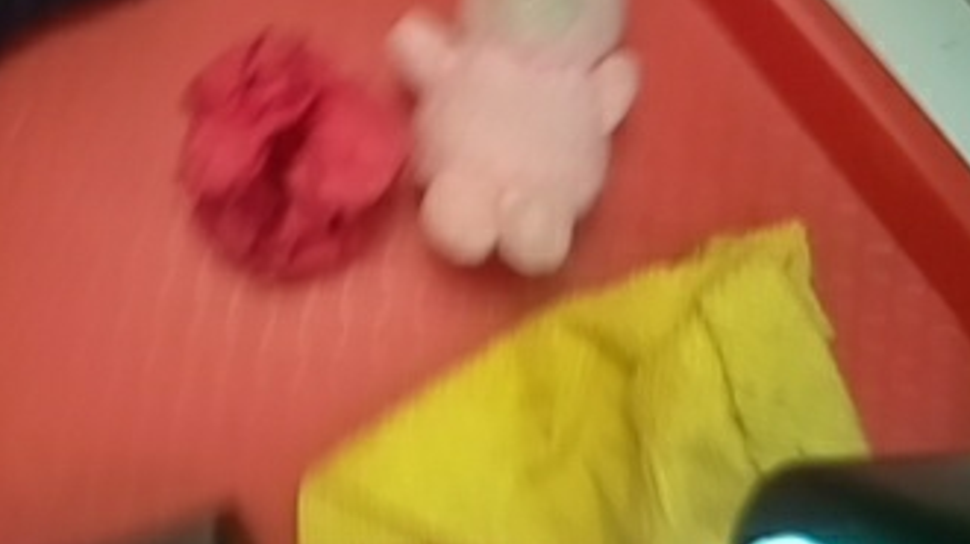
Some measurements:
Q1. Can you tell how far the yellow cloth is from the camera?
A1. about 7.6 inches

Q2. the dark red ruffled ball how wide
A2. about 1.7 inches

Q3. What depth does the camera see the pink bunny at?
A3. about 7.6 inches

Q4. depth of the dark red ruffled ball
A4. about 7.4 inches

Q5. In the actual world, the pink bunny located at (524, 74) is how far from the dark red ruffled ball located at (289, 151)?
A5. about 1.9 inches

